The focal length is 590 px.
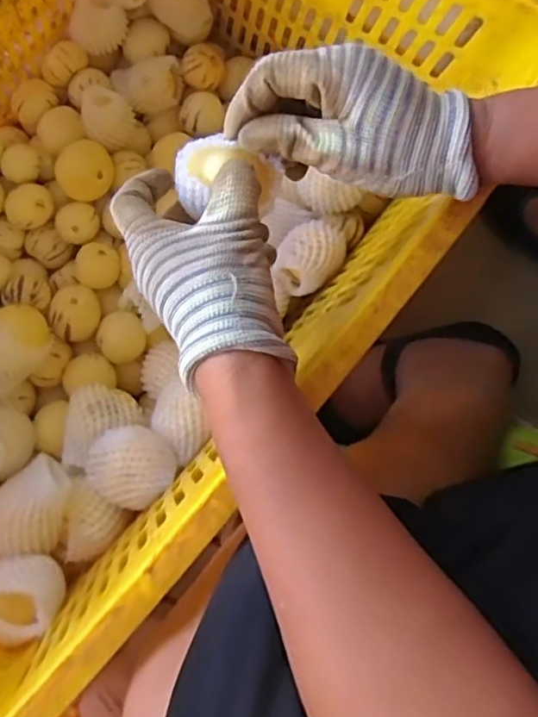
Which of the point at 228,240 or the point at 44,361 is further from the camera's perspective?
the point at 44,361

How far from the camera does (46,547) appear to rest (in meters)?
0.472

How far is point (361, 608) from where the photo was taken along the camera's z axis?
26.9 centimetres

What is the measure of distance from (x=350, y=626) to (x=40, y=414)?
35.7cm

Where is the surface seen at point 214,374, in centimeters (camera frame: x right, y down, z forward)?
(-3.0, 0.4, 29.4)

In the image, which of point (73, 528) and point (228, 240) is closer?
point (228, 240)

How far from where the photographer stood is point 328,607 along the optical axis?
271 millimetres

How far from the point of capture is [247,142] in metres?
0.321

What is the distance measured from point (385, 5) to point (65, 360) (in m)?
0.414

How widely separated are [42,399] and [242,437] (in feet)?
1.117

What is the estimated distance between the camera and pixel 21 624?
421mm

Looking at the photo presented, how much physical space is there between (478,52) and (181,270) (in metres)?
0.312

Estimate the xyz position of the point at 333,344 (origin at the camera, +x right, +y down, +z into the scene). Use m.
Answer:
(0.031, -0.014, 0.360)

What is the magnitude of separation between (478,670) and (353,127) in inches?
9.07

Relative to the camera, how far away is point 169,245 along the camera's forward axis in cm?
30.9

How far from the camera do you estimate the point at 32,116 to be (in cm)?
55.4

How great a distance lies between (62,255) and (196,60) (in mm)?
252

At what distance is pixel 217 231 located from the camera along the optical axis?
30.8cm

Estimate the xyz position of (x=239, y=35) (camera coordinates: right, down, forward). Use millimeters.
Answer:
(-31, -360, 604)

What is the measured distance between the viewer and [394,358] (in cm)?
58.3
